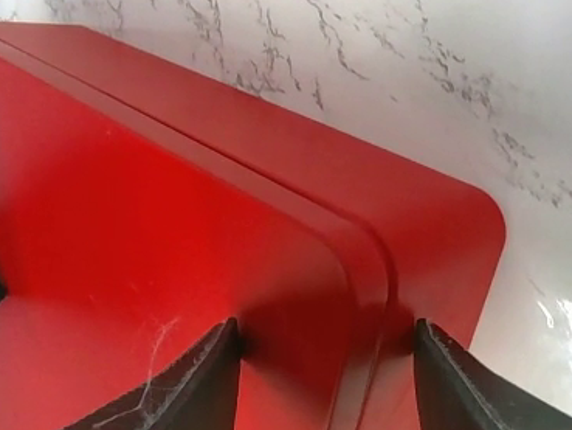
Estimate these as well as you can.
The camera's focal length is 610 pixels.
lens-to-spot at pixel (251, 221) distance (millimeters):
140
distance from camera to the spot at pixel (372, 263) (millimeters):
126
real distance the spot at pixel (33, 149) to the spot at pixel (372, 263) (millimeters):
141
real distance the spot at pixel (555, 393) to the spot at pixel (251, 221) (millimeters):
100
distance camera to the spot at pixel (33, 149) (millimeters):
215
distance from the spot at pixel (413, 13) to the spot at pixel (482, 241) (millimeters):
70
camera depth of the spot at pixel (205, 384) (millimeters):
106
